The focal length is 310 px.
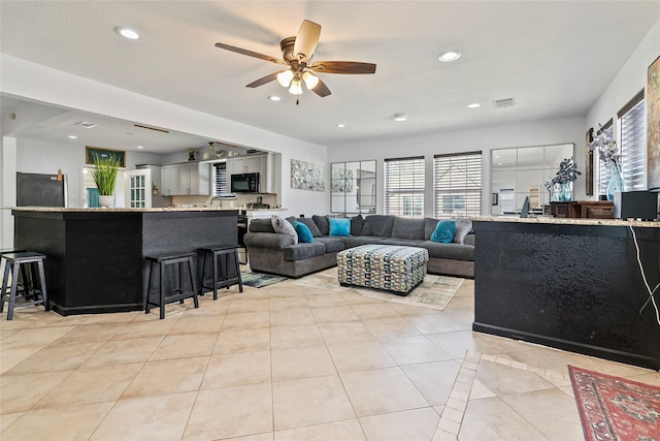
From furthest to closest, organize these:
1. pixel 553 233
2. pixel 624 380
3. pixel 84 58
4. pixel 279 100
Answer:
1. pixel 279 100
2. pixel 84 58
3. pixel 553 233
4. pixel 624 380

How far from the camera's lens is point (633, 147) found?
117 inches

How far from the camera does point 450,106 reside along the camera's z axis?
14.8 ft

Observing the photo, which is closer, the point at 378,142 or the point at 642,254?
the point at 642,254

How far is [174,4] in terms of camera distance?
88.3 inches

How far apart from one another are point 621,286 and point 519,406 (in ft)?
4.02

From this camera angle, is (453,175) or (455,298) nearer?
(455,298)

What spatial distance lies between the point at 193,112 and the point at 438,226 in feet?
14.3

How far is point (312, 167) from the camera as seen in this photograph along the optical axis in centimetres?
718

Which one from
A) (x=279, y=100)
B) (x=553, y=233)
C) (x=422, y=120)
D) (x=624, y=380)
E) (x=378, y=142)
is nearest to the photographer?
(x=624, y=380)

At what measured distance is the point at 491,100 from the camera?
13.8ft

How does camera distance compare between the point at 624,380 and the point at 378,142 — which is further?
the point at 378,142

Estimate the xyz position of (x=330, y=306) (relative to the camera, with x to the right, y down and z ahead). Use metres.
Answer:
(0.01, 0.93, 3.32)

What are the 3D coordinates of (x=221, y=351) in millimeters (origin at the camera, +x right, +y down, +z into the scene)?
(-806, 970, 2268)

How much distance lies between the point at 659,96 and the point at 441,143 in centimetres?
385

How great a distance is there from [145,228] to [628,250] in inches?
160

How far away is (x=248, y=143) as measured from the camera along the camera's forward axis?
5656 mm

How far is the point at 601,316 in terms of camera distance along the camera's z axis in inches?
85.9

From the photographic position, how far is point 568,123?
5.04 metres

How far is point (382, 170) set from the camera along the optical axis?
6.85m

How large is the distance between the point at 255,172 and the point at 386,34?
464 centimetres

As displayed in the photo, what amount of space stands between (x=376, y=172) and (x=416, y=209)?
3.94 ft

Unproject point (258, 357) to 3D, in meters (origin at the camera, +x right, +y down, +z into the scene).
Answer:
(-0.51, 0.98, 2.18)
